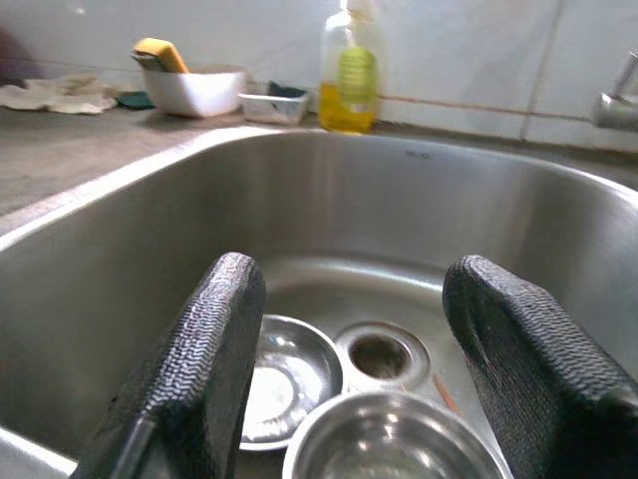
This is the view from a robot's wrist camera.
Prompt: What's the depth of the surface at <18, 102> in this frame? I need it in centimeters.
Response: 51.3 centimeters

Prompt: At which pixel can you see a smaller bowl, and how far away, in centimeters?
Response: <395, 438>, 32.6 centimeters

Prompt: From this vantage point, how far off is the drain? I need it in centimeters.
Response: 43.9 centimeters

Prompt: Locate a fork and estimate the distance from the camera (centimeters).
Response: no fork in view

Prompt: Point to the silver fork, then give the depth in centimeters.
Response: can't see any silver fork

